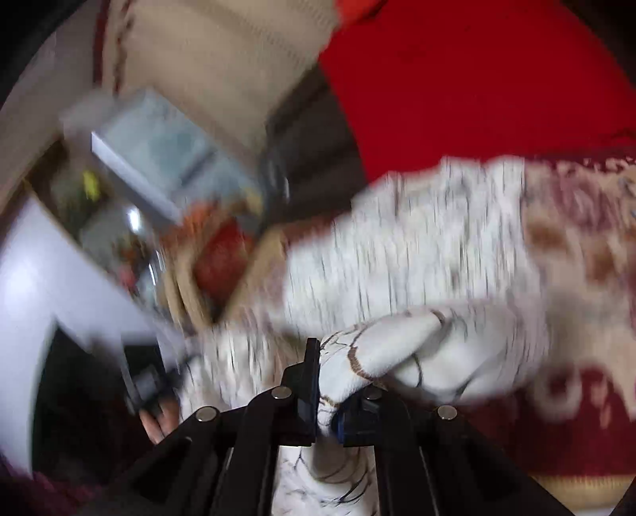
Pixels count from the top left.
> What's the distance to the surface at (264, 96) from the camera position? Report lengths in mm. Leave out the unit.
862
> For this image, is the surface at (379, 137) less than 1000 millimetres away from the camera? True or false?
True
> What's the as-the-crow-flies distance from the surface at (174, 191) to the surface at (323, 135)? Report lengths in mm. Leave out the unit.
895
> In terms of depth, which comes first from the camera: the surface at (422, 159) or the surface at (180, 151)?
surface at (422, 159)
